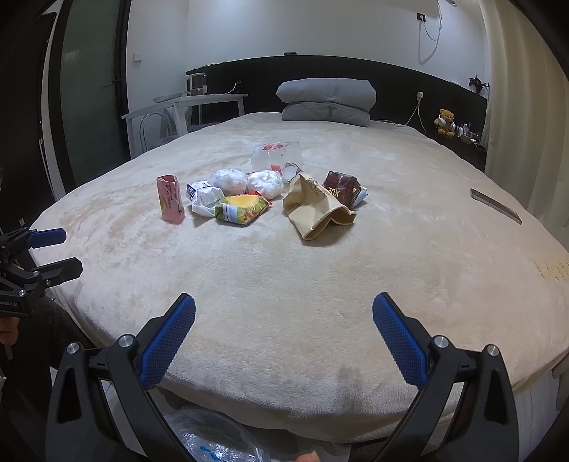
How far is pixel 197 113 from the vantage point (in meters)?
1.87

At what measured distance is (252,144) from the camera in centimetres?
63.0

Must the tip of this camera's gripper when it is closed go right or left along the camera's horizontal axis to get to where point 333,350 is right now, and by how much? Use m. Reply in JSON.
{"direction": "right", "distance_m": 0.038}

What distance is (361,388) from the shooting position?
0.412 feet

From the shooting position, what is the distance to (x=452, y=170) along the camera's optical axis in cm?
51.3

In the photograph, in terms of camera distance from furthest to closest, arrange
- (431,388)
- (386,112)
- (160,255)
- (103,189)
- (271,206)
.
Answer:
1. (386,112)
2. (103,189)
3. (271,206)
4. (160,255)
5. (431,388)

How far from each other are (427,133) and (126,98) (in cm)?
250.9

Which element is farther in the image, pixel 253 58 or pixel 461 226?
pixel 253 58

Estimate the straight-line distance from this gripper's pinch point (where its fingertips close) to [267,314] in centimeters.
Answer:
5.5

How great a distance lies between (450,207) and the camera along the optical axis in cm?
30.3

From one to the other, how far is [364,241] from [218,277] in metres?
0.16

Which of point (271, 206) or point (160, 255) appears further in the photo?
point (271, 206)

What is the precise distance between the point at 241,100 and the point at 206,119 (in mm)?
439

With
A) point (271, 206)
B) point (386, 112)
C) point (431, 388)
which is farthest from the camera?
point (386, 112)

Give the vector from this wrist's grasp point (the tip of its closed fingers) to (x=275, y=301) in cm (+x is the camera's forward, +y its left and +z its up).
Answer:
(5.3, 0.7, -2.0)

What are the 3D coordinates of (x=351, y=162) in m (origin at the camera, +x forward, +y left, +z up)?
(0.466, -0.160, 0.169)

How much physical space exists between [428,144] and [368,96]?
1.937 feet

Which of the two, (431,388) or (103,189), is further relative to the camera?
(103,189)

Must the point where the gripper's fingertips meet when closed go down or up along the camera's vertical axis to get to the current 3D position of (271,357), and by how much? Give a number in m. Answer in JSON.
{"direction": "down", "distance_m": 0.057}

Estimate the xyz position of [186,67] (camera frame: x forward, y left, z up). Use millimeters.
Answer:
(1614, 1000, 1774)

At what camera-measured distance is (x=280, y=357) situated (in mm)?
149

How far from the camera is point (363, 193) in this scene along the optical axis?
29.0 cm

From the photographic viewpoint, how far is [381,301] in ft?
0.33

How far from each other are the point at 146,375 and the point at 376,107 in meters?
2.01

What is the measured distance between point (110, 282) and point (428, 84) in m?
2.25

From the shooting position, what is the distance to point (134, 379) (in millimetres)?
45

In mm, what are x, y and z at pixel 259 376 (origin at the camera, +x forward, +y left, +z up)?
(141, 18, -107)
